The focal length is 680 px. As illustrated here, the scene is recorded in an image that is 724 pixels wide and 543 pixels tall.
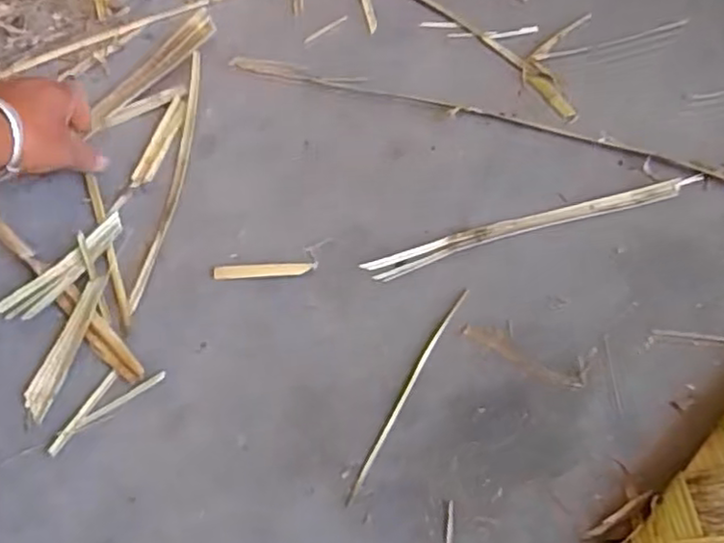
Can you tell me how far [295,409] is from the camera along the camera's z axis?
45.3 centimetres

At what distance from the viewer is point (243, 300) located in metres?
0.501

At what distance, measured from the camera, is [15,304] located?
48.5 cm

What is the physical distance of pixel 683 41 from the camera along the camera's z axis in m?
0.669

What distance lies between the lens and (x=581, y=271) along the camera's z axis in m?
0.517

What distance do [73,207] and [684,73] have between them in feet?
1.827

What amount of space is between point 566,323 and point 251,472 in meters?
0.242

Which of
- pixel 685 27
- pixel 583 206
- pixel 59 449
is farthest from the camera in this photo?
pixel 685 27

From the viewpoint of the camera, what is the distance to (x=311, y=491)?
16.65 inches

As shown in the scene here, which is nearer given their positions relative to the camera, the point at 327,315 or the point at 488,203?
the point at 327,315

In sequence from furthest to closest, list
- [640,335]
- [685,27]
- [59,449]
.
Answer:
[685,27], [640,335], [59,449]

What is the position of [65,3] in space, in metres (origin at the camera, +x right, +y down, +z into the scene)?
(-0.307, -0.278, 0.710)

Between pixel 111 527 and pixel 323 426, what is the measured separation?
0.140 metres

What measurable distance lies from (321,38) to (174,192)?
0.760 ft

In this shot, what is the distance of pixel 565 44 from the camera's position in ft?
2.179

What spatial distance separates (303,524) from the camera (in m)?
0.412

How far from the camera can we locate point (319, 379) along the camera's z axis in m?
0.464

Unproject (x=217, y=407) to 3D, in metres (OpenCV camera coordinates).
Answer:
(-0.096, 0.091, 0.455)

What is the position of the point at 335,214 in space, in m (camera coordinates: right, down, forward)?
(-0.021, -0.046, 0.547)

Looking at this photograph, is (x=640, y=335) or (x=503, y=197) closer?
(x=640, y=335)

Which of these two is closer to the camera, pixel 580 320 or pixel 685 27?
pixel 580 320

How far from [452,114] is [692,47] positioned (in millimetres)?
258

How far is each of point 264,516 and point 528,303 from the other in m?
0.235
